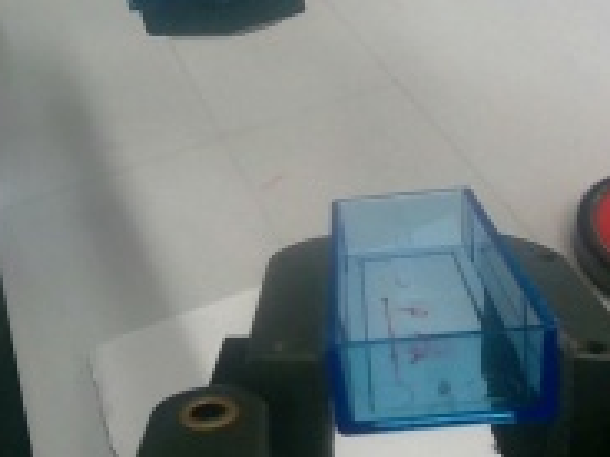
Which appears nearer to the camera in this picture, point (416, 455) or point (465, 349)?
point (465, 349)

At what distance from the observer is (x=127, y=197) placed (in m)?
0.320

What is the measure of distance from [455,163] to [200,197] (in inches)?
4.40

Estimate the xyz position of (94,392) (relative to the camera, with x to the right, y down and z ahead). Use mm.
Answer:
(-73, 57, 253)

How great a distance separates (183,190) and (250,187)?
29 millimetres

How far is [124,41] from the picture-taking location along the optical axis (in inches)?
15.93

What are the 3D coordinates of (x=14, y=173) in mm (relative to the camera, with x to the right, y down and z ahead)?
(-132, -25, 338)

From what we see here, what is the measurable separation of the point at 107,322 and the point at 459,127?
176 mm

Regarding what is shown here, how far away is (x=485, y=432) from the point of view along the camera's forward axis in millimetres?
227

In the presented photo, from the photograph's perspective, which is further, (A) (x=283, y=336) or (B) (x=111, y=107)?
(B) (x=111, y=107)

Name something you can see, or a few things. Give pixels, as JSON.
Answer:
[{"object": "clear blue cap", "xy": [435, 309]}]

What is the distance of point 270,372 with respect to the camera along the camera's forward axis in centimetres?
7.6

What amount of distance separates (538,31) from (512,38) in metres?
0.015

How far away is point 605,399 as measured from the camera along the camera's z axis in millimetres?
71

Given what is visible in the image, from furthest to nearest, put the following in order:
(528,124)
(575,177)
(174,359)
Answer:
(528,124) → (575,177) → (174,359)

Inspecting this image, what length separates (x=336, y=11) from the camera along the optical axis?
40.8 centimetres

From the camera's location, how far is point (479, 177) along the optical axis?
30.7 centimetres

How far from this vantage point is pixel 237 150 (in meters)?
0.335
